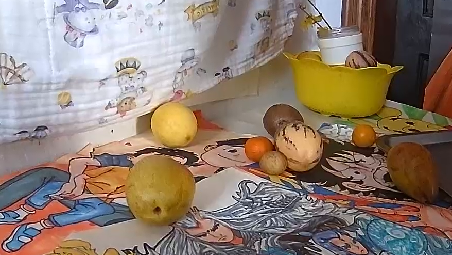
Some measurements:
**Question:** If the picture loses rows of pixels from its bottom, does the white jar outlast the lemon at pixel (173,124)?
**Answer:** yes

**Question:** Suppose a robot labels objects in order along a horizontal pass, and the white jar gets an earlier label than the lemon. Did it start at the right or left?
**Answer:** right

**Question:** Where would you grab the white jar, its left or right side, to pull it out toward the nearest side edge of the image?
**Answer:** right

